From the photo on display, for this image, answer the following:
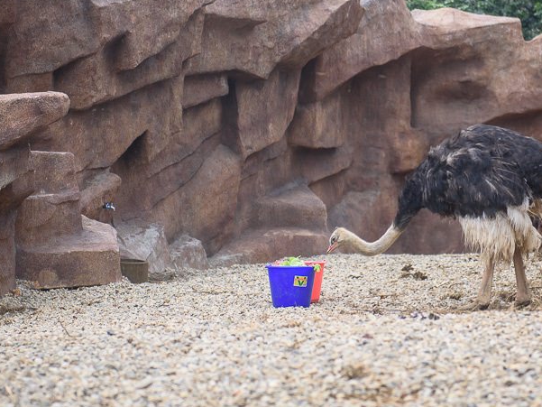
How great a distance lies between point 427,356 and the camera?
14.4 ft

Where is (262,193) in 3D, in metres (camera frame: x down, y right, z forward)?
(-0.12, -0.10, 11.91)

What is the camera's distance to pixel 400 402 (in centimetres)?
397

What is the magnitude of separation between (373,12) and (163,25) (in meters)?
3.96

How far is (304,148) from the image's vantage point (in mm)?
12520

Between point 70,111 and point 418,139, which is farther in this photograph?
point 418,139

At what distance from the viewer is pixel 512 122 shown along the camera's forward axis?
13660 mm

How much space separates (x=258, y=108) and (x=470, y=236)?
5085 millimetres

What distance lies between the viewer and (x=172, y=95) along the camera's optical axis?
984 centimetres

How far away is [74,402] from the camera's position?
4.10 m

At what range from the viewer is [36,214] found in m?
7.90

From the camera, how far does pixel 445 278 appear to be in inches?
330

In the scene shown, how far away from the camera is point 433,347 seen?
4.55 meters

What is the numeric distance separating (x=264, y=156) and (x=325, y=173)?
1.23m

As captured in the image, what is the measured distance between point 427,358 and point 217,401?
98 cm

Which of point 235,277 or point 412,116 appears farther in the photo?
point 412,116

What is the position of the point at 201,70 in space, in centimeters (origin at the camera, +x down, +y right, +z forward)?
(-139, -72, 1026)

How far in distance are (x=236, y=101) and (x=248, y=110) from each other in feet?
0.56

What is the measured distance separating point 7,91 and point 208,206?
3136mm

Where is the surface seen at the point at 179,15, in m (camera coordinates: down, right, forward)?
(-1.75, -0.86, 9.19)

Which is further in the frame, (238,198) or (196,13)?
(238,198)

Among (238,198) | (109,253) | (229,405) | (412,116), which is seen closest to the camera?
(229,405)

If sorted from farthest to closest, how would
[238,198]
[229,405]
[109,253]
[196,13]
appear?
[238,198] > [196,13] > [109,253] > [229,405]
